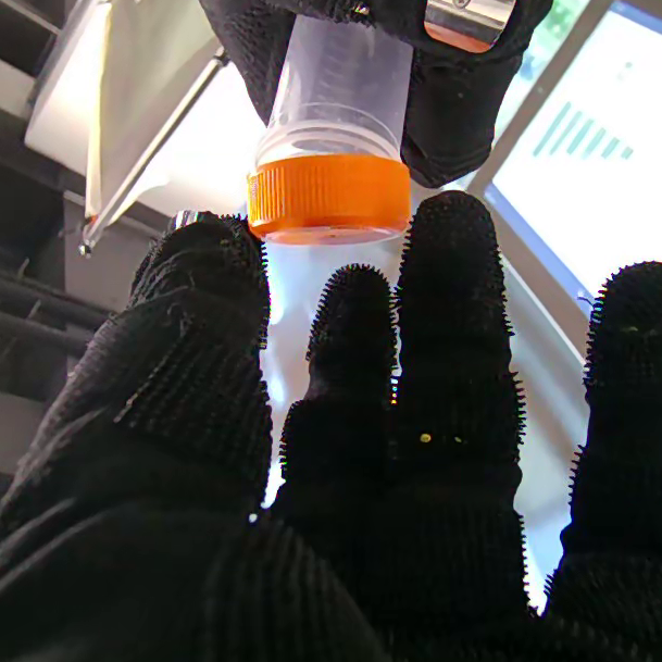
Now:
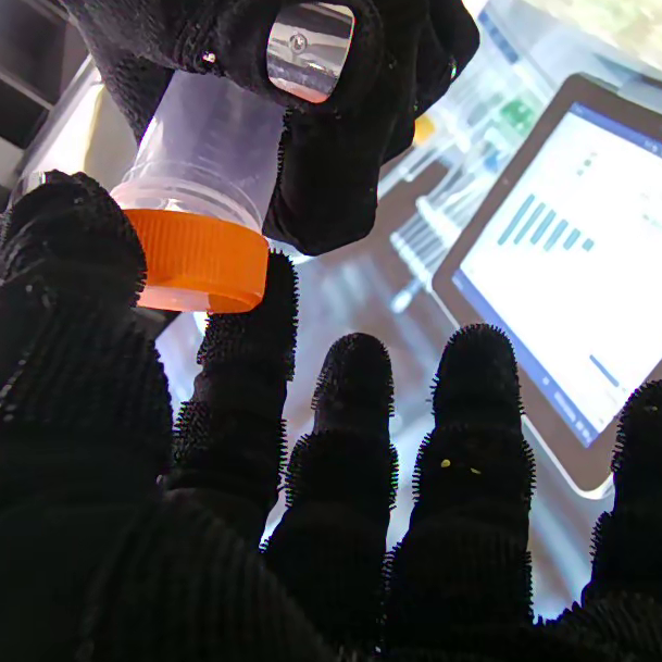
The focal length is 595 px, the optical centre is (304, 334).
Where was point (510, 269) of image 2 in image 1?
[546, 181]
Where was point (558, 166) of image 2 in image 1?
[596, 70]
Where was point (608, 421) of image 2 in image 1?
hidden
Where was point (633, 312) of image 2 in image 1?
out of view
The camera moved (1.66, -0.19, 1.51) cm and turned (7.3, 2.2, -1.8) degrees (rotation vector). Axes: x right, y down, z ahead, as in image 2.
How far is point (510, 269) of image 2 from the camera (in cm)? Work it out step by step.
Same point in image 1: (546, 181)
Lens distortion: small
Corrected for the turn = (546, 181) rotated by (-7.3, -2.2, 1.8) degrees = (518, 268)
Disparity in x = 518 - 510 = 8 px, too small to triangulate
Depth ≈ 80.1 cm
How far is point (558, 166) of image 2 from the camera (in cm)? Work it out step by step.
Same point in image 1: (596, 70)
Lens distortion: small
Corrected for the turn = (596, 70) rotated by (-7.3, -2.2, 1.8) degrees = (562, 168)
Disparity in x = 562 - 558 = 4 px, too small to triangulate
Depth ≈ 82.3 cm
